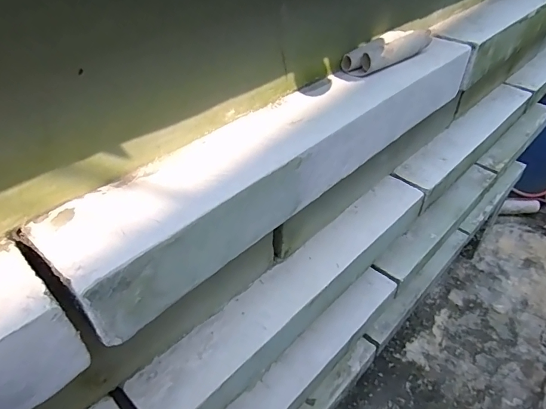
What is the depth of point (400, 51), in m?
0.499
